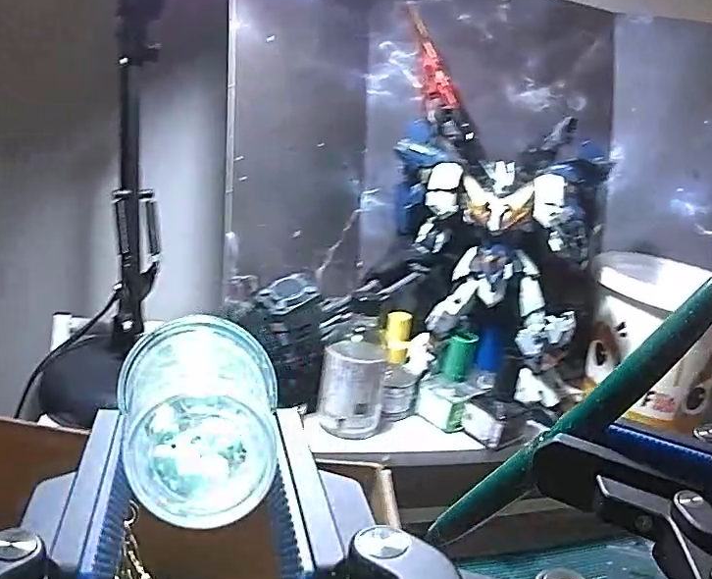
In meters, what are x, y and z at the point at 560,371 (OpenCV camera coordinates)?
(0.205, 0.079, 0.573)

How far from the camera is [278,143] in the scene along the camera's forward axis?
468 millimetres

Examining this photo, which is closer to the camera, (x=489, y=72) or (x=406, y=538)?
(x=406, y=538)

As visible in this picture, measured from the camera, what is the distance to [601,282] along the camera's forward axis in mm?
514

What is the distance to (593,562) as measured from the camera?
56.0 cm

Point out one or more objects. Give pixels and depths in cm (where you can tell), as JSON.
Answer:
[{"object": "green cutting mat", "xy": [576, 561]}, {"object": "pen", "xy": [595, 394], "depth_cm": 16.8}, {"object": "clear glass jar", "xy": [198, 439]}]

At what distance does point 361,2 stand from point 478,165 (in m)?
0.185

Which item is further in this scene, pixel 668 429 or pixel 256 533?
pixel 668 429

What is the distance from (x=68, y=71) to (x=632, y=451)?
52.2cm

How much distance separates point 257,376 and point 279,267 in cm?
37.5

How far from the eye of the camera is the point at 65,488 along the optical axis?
87 millimetres

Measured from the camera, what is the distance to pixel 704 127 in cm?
55.7

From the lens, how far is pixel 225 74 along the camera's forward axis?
0.521m

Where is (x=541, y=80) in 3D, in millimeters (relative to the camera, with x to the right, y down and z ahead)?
(200, -206, 579)

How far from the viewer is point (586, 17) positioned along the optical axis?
57.5 centimetres

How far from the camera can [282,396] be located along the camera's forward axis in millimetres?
486

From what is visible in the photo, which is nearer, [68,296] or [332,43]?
[332,43]

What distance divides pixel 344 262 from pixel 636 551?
455 millimetres
